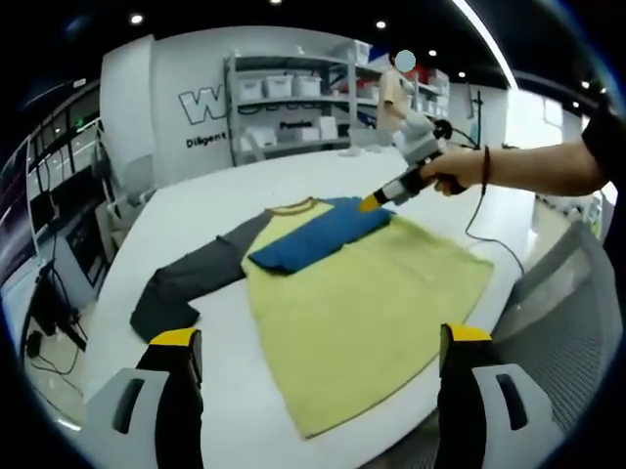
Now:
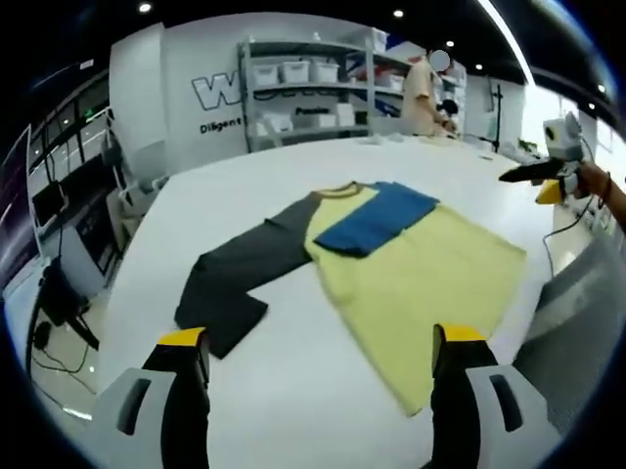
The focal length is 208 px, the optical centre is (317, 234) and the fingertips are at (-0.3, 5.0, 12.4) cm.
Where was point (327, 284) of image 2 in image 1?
[250, 299]
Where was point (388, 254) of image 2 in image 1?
[322, 270]
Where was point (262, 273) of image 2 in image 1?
[202, 286]
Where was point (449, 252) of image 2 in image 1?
[397, 263]
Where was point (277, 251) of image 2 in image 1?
[219, 266]
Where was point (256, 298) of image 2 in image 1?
[194, 308]
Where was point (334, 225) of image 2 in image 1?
[272, 242]
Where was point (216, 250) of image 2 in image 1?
[171, 265]
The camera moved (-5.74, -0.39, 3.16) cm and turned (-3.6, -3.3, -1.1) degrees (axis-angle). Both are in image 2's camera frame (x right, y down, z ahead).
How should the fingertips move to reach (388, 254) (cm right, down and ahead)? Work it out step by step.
Match in image 1: (322, 270)
Lens distortion: too large to triangulate
Depth by eye ≈ 29.2 cm
Right of the camera ≈ 10.5 cm
Down from the camera ≈ 3.0 cm
Offset = (right, down, depth) - fingertips = (10.5, 3.0, 29.2) - (-0.3, 5.0, 12.4) = (10.8, -2.0, 16.8) cm
Between the fingers? no
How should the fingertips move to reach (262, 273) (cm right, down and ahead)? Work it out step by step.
Match in image 1: (202, 286)
Lens distortion: too large to triangulate
Depth by eye ≈ 27.6 cm
Right of the camera ≈ -7.5 cm
Down from the camera ≈ 5.4 cm
Offset = (right, down, depth) - fingertips = (-7.5, 5.4, 27.6) - (-0.3, 5.0, 12.4) = (-7.2, 0.4, 15.2) cm
Between the fingers? no
